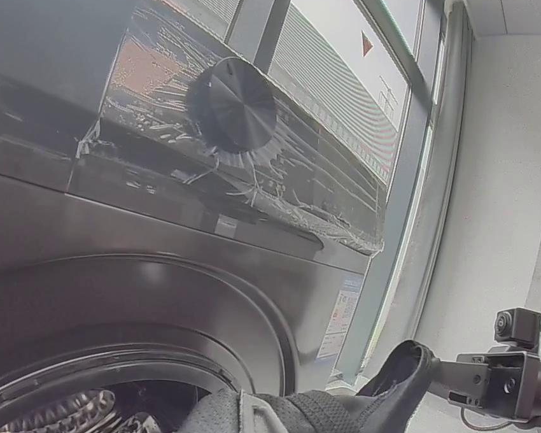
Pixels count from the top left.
(1) how much behind pixel <43, 255> is pixel <472, 27>
Solution: Approximately 2.12 m
(2) how much behind pixel <182, 224> is pixel <438, 263>
Solution: Approximately 1.95 m
(3) In terms of distance to the camera, which is greater: pixel <65, 329> or pixel <464, 19>?
Solution: Pixel <464, 19>
(4) please estimate depth for pixel <436, 151>
Solution: Approximately 2.08 m
(5) What distance separates pixel <65, 329> from pixel <464, 19>?
Solution: Approximately 2.99 m
(6) Quick check: how far is pixel <472, 27> from pixel <436, 151>?
Solution: Approximately 1.22 m
